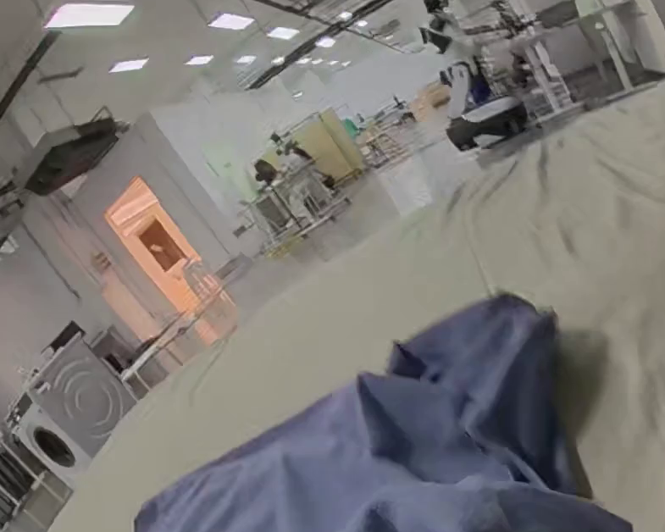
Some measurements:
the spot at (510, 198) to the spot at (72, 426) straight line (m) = 2.78
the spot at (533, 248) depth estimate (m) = 0.55
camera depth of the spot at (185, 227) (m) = 7.70
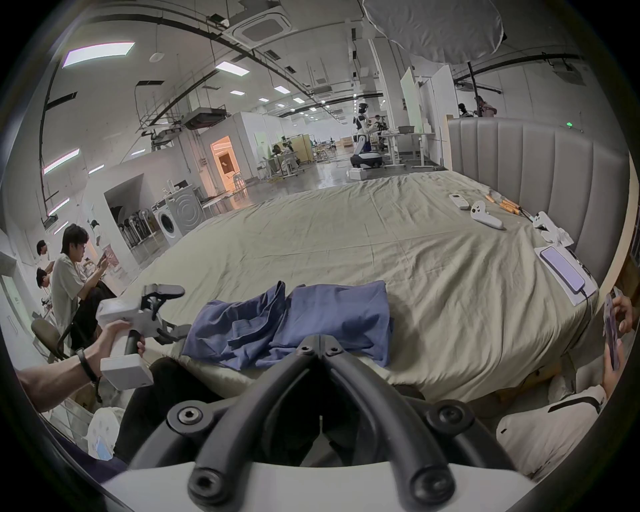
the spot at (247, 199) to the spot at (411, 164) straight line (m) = 4.10
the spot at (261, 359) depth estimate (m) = 0.27
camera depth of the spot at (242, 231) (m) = 0.84
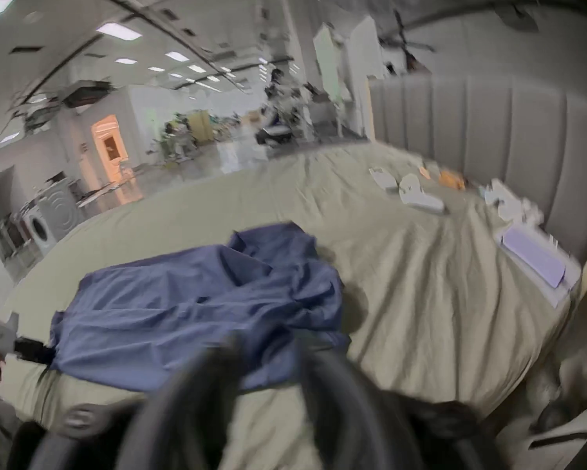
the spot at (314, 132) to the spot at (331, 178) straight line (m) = 4.31
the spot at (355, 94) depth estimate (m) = 3.10
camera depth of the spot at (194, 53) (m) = 5.11
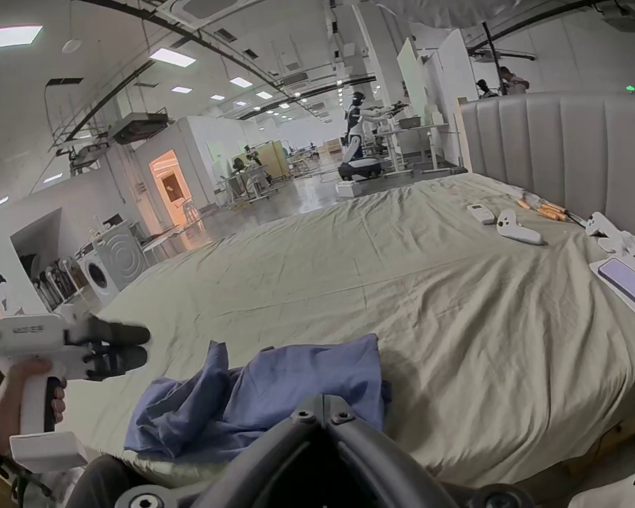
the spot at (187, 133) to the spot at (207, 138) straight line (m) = 0.66
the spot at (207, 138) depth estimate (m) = 6.79
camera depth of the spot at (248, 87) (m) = 6.57
